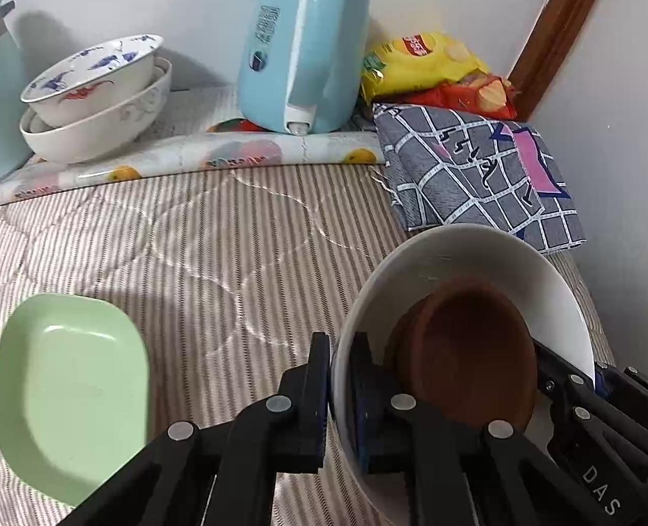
**Question:** Distance from camera to the larger grey-patterned bowl near (101, 130): does it exceed 10 centimetres? (Y/N)
**Answer:** Y.

**Question:** I'd like the distance from the camera to the white bowl near (466, 264). Answer in centimetres. Use a full sentence.
**Answer:** Along the camera's viewing axis, the white bowl near (466, 264) is 12.9 centimetres out.

**Question:** Checking: how far is the stacked bowls near (95, 99) from my camera right now in centimetres? Tell me briefly.
**Answer:** The depth of the stacked bowls near (95, 99) is 20.9 centimetres.

**Question:** Say which is nearer to the lens: point (352, 424) or the brown dish near (466, 357). Use a full sentence.
**Answer:** Between point (352, 424) and the brown dish near (466, 357), the one that comes first in depth is point (352, 424).

